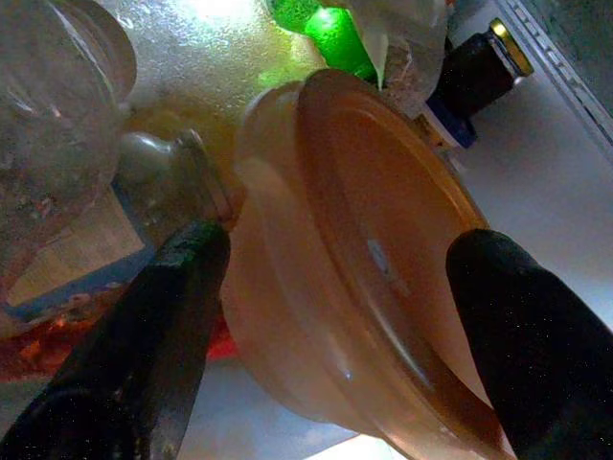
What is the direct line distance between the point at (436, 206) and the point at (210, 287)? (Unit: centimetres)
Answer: 11.7 cm.
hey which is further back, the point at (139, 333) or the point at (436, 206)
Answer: The point at (436, 206).
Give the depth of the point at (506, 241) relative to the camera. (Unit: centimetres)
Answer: 9.0 cm.
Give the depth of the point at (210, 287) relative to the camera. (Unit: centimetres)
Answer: 8.7 cm.
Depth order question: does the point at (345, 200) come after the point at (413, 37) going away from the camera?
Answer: No.
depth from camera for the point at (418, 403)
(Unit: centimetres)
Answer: 7.6 cm.
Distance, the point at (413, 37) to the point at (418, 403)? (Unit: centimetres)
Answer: 23.4 cm.
